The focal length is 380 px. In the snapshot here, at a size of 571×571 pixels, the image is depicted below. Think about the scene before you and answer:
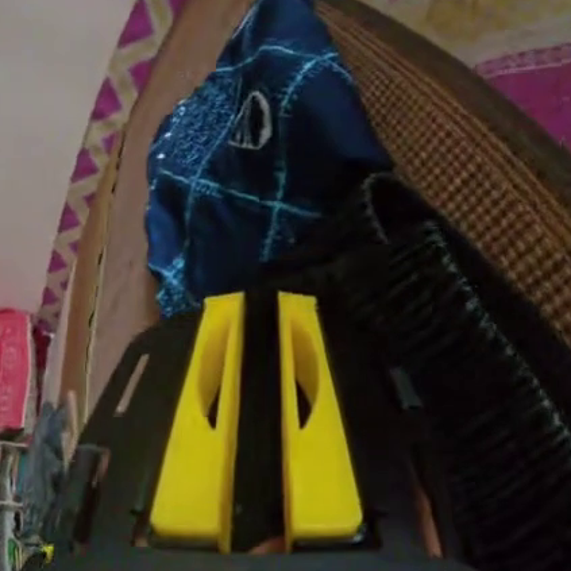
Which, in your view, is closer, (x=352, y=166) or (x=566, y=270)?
(x=566, y=270)

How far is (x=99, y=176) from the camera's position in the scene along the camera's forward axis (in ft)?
6.359

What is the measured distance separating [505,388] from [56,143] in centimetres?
222.3

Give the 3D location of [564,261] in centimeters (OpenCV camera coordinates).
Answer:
(11.8, -1.1, 13.7)

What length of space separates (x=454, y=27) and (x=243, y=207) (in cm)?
21.3

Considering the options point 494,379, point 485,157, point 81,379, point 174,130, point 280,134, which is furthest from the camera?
point 81,379

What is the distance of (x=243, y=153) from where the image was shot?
314mm

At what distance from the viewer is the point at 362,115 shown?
0.238 m

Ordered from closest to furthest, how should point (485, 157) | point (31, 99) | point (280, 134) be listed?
point (485, 157) → point (280, 134) → point (31, 99)

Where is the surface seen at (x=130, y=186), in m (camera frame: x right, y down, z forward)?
(-0.461, -0.296, 1.066)

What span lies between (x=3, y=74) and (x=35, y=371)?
6.890 feet

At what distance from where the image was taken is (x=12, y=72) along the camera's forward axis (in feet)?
4.551

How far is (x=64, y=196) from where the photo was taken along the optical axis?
199.2cm

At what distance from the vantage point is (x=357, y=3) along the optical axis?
30.5cm

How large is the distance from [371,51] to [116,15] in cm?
170.2

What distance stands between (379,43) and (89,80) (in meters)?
1.821

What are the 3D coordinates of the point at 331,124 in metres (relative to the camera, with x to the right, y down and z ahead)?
(0.029, -0.101, 0.229)

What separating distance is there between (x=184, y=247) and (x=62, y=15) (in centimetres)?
171.5

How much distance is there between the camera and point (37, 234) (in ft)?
6.994

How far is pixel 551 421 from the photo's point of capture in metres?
0.109

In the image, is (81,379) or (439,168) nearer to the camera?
(439,168)

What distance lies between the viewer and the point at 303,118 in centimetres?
23.8

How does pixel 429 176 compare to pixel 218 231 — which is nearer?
pixel 429 176
